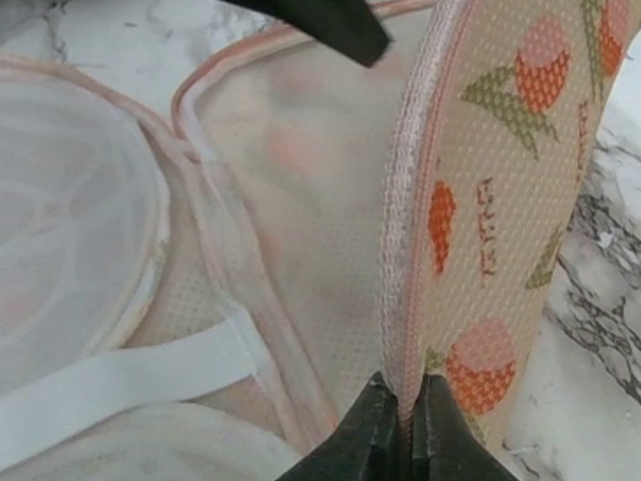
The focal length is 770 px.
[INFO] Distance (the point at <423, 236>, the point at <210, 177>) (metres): 0.174
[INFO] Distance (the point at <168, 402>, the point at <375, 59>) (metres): 0.112
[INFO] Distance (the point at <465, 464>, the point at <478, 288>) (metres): 0.070
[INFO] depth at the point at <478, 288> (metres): 0.158
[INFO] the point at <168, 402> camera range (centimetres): 22.4
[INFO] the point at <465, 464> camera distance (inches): 3.6
